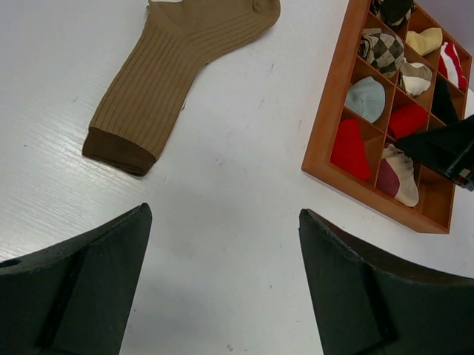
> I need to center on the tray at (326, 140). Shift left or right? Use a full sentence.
To grasp the tray at (326, 140), the jaws have to slide right.
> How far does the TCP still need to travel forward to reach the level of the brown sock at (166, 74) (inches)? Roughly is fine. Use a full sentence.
The forward distance from the fingertips along the gripper's axis to the brown sock at (166, 74) is 9 inches.
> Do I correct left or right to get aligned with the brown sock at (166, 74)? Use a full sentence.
To bring the tool in line with the brown sock at (166, 74), nudge it left.
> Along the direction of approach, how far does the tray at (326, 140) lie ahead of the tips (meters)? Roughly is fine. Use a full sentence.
In the gripper's forward direction, the gap from the tips to the tray at (326, 140) measures 0.19 meters.
